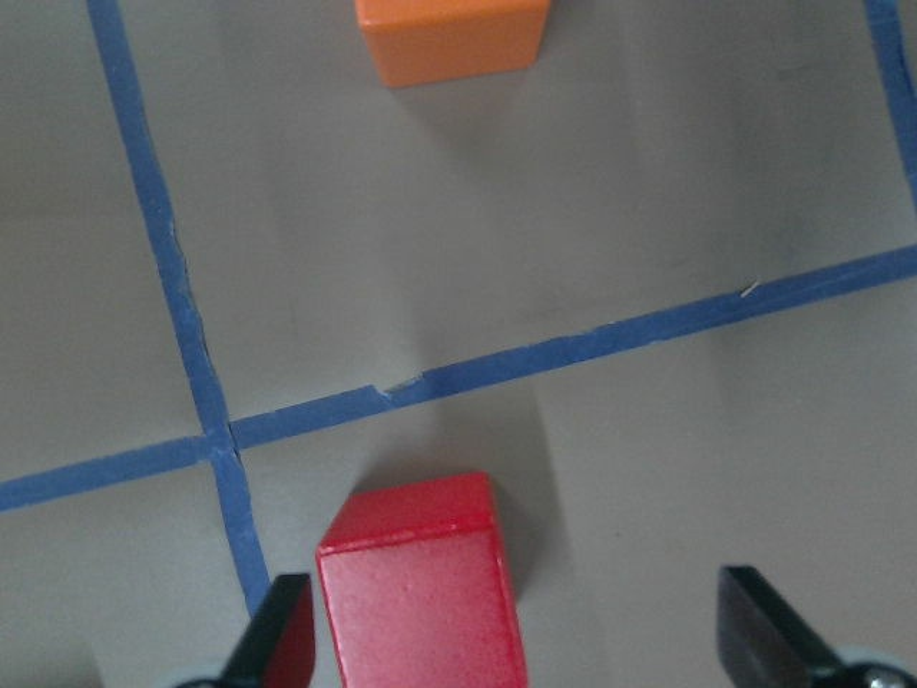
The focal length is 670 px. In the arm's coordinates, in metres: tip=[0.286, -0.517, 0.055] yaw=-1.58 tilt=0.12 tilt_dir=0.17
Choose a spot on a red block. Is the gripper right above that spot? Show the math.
Red block: pixel (414, 582)
Going straight down, the gripper lands at: (508, 567)
Gap right in the image ≈ -0.024 m
Gap up in the image ≈ -0.003 m
Image right, in the arm's axes = (cos(yaw), sin(yaw)) = (cos(-1.58), sin(-1.58)) = (-0.009, -1.000)
Image up, in the arm's axes = (-sin(yaw), cos(yaw)) = (1.000, -0.009)
Move = gap right * image right + gap up * image up = -0.024 * (-0.009, -1.000) + (-0.003) * (1.000, -0.009) = (-0.003, 0.024) m
Goal = tip + move = (0.286, -0.517) + (-0.003, 0.024) = (0.283, -0.493) m
Distance to move = sqrt((-0.003)^2 + 0.024^2) = 0.024 m
Lined up (within 0.02 m)? 0.024 >= 0.02, so no
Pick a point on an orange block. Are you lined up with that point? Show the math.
Orange block: pixel (450, 36)
Going straight down, the gripper lands at: (508, 567)
Gap right in the image ≈ -0.012 m
Gap up in the image ≈ 0.141 m
Image right, in the arm's axes = (cos(yaw), sin(yaw)) = (cos(-1.58), sin(-1.58)) = (-0.009, -1.000)
Image up, in the arm's axes = (-sin(yaw), cos(yaw)) = (1.000, -0.009)
Move = gap right * image right + gap up * image up = -0.012 * (-0.009, -1.000) + 0.141 * (1.000, -0.009) = (0.141, 0.011) m
Goal = tip + move = (0.286, -0.517) + (0.141, 0.011) = (0.427, -0.506) m
Distance to move = sqrt(0.141^2 + 0.011^2) = 0.141 m
Lined up (within 0.02 m)? 0.141 >= 0.02, so no
